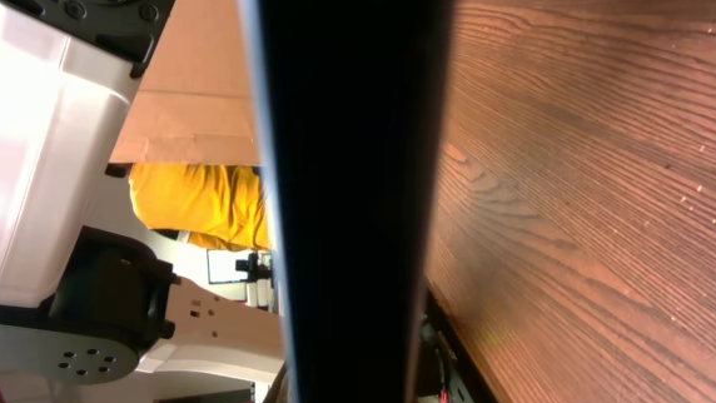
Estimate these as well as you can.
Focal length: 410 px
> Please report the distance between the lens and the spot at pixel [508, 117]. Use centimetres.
Roughly 39.4 centimetres.
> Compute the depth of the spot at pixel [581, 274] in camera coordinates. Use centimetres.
About 31.1 centimetres from the camera.
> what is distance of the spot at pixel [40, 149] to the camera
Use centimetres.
Around 18.5 centimetres.
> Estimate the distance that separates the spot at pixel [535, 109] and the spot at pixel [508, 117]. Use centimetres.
Around 3.6 centimetres, point to point.
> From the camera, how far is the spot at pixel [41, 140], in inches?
It's about 7.2 inches away.
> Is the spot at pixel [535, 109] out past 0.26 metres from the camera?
Yes.
